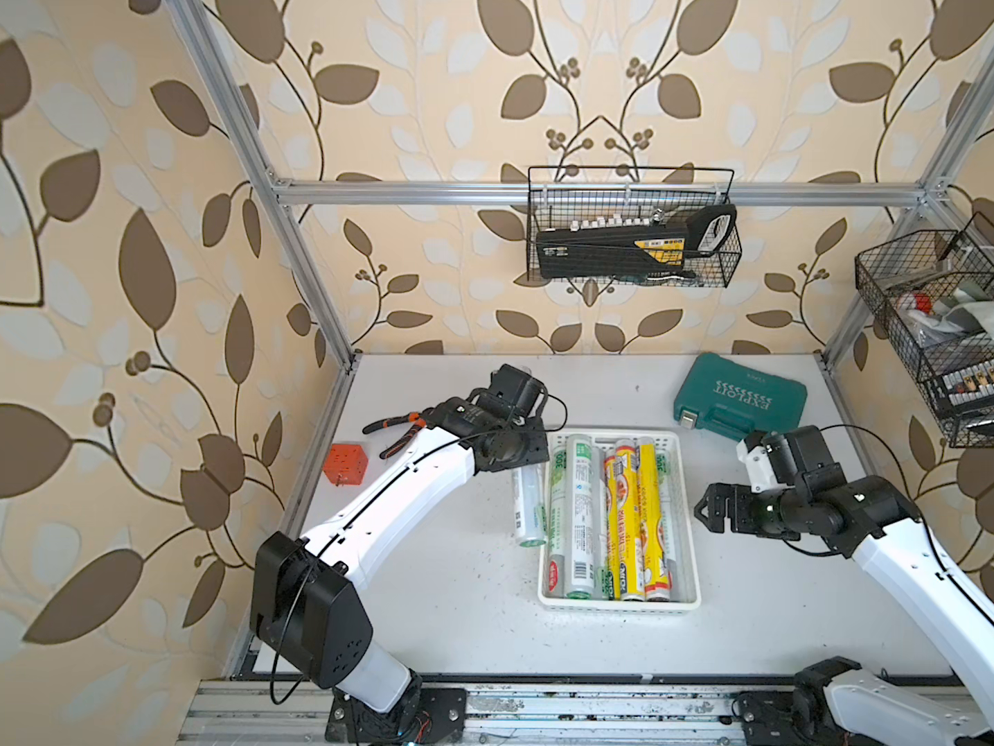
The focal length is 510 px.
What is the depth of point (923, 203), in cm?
92.6
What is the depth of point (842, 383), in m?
1.242
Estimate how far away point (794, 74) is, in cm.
80.0
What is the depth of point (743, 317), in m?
1.183
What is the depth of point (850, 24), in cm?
75.1
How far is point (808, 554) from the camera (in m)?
0.660
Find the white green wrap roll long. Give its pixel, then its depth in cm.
(580, 554), 83.3 cm
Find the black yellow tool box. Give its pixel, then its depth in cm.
(663, 241), 82.2 cm
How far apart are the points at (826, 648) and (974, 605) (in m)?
0.429
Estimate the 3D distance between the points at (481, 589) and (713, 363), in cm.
70.3
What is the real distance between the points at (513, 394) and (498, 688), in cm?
47.8
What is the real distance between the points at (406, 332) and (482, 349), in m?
0.184
